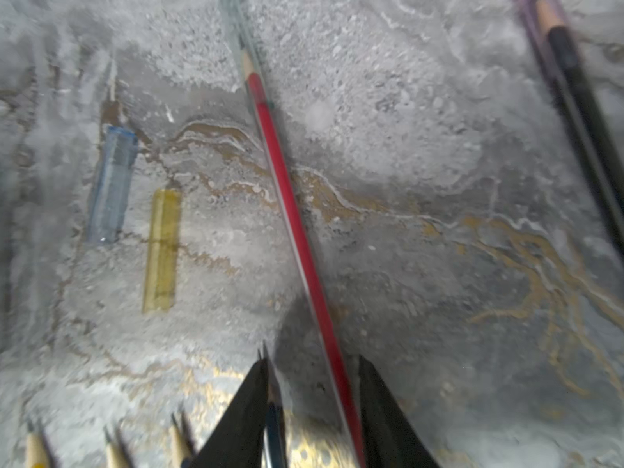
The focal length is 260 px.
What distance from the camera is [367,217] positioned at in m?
0.104

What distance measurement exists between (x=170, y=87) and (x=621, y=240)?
18.7 cm

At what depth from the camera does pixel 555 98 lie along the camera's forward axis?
0.313 feet

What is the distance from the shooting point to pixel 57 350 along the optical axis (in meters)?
0.122

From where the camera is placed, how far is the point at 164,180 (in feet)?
0.383

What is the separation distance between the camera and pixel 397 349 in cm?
10.2

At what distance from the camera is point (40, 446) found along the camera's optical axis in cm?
12.1

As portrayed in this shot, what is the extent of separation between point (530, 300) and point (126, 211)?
16.9 centimetres

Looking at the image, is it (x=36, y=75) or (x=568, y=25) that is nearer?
(x=568, y=25)

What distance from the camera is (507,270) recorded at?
97 millimetres

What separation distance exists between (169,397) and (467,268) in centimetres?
13.2

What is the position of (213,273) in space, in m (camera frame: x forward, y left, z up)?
(0.113, 0.042, -0.016)

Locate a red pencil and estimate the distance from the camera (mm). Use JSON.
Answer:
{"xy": [294, 210], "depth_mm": 108}

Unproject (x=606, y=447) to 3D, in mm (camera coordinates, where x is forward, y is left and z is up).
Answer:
(92, -103, -70)

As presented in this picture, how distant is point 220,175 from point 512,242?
11.8 centimetres

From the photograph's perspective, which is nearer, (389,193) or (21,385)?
(389,193)

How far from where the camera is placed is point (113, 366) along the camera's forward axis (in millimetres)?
118
